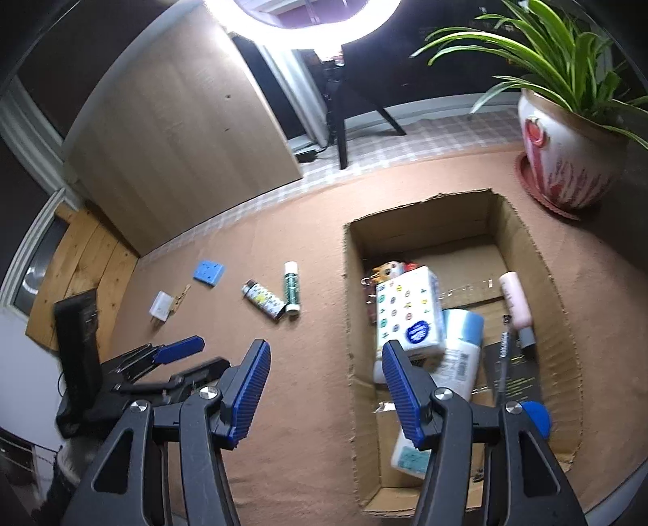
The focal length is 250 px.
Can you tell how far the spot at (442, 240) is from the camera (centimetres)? 25.6 centimetres
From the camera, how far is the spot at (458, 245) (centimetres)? 24.8 centimetres
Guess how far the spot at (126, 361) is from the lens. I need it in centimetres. 18.3 centimetres
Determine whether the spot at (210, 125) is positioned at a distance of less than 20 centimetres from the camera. no
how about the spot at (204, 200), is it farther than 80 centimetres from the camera no
